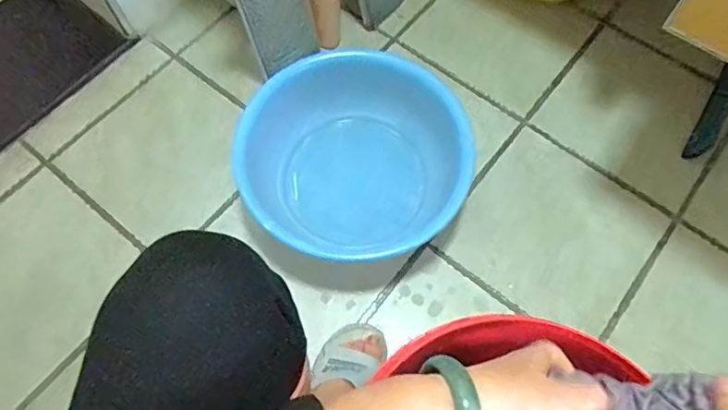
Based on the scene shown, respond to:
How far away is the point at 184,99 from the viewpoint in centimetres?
95.9

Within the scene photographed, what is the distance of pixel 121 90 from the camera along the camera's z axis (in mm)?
959

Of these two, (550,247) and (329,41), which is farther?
(329,41)

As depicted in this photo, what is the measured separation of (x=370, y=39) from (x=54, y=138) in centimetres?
60.6

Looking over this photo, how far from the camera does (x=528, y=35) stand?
1040mm

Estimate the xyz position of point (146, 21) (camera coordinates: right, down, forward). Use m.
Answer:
(-0.423, -0.357, 1.021)

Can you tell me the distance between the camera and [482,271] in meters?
0.84

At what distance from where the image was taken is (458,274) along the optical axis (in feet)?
2.77

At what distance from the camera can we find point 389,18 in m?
1.04

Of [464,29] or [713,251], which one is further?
[464,29]

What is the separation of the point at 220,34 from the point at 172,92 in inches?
7.40

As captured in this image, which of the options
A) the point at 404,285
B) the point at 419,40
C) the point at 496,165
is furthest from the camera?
the point at 419,40

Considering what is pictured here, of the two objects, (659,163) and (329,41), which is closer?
(659,163)

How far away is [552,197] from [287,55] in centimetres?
52.8

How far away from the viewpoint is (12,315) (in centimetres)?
85.5

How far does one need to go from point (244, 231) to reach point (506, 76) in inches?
22.21

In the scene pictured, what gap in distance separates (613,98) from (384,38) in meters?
0.45

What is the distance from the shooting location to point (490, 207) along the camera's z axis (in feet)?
2.92

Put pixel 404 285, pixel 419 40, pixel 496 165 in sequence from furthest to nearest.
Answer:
pixel 419 40 → pixel 496 165 → pixel 404 285

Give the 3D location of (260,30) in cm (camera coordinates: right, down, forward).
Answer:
(-17.3, -29.1, 87.6)

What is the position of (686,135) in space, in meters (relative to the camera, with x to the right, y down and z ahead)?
(0.566, -0.122, 0.921)

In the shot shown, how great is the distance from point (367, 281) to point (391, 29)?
523mm

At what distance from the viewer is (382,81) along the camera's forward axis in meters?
0.86
